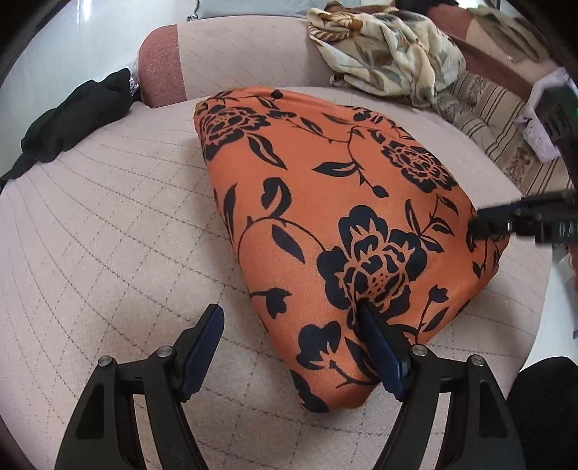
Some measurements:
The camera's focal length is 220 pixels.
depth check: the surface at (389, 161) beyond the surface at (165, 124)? No
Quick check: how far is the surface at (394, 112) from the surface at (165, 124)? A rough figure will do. 44 centimetres
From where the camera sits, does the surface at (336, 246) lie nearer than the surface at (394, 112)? Yes
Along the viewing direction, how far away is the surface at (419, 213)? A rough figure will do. 13 centimetres
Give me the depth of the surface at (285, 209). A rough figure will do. 11 centimetres
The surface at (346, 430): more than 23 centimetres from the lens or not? No
